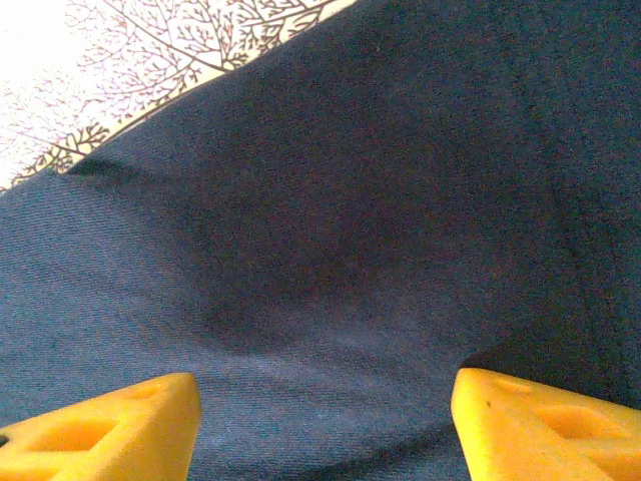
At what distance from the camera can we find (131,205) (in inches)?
4.26

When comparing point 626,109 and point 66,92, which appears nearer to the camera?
point 626,109

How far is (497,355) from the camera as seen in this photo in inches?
3.68

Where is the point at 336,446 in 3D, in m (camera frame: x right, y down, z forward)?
(0.004, 0.058, 0.109)

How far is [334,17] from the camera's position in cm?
8.6

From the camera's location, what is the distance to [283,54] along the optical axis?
9.1 cm

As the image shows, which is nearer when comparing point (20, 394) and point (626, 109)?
point (626, 109)

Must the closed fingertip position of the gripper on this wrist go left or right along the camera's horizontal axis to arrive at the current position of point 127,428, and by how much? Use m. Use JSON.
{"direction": "left", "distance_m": 0.035}

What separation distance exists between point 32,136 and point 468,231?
0.414 feet

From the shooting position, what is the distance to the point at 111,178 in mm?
109

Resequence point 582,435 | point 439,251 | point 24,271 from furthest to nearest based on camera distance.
point 24,271, point 439,251, point 582,435

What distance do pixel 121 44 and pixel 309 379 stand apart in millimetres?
103

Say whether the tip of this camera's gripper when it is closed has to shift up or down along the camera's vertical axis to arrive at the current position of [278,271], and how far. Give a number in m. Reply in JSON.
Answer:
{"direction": "up", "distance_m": 0.027}

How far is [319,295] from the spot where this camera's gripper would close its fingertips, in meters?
0.024

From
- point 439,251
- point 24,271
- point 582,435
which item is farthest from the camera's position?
point 24,271

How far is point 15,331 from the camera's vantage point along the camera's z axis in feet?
0.407

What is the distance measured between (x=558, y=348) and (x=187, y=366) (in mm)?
99

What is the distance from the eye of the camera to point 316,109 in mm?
93

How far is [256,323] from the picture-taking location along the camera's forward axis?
0.355 feet

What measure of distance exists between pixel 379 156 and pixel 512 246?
0.121ft

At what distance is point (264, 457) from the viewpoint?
0.115 meters

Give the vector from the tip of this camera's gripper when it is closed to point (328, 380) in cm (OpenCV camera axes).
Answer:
(0.0, 0.3, 1.3)

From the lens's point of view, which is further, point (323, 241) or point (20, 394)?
point (20, 394)

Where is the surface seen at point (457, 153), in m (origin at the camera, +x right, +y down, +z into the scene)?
(0.031, -0.020, 0.089)

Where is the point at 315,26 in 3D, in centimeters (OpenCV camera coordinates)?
(-0.2, -4.8, 8.7)

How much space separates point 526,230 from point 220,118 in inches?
3.08

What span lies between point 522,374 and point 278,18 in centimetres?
10.1
